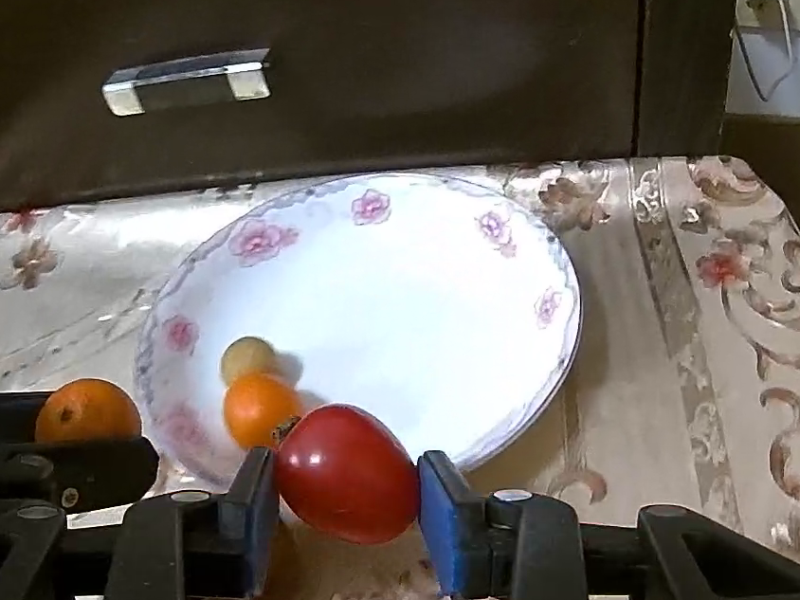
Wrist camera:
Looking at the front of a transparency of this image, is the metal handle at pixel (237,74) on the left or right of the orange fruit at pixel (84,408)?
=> right
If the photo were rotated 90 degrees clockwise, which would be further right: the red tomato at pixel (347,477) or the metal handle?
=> the metal handle
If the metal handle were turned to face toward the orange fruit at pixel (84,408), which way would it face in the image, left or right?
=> left
